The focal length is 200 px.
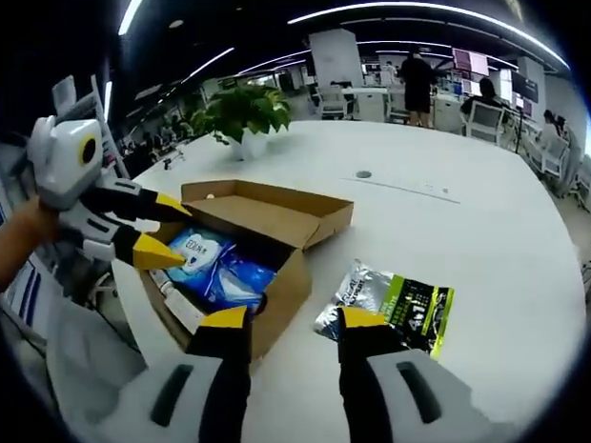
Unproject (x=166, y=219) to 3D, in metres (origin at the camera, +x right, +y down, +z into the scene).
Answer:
(-0.143, -0.002, 0.189)

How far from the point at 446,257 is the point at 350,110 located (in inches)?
129.64

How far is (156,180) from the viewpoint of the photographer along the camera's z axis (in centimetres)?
89.9

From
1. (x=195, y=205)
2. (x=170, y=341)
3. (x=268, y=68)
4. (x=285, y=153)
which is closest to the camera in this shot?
(x=170, y=341)

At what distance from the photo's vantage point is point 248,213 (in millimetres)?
328

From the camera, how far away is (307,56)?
4.22m

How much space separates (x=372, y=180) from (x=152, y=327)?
0.56m

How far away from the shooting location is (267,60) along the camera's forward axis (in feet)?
14.82

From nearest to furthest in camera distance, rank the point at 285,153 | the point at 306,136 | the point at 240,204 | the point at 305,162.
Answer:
the point at 240,204
the point at 305,162
the point at 285,153
the point at 306,136

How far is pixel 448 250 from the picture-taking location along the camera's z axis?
253 mm

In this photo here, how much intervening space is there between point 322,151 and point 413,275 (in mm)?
518

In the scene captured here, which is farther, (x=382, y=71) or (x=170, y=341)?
(x=382, y=71)

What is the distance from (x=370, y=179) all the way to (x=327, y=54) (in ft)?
18.63

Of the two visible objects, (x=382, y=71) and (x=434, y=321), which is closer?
(x=434, y=321)

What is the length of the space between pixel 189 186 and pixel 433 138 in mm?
856

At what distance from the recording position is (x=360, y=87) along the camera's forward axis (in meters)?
4.30

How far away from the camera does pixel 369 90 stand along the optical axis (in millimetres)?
2499

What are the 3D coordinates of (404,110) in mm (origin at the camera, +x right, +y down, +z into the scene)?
(1608, -1620, 2303)

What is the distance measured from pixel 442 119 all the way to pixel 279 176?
273.5cm

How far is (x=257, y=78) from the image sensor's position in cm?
490.5

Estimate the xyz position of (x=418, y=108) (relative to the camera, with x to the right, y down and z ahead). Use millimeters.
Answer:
(1597, -1459, 1922)

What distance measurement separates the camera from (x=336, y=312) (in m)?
0.23
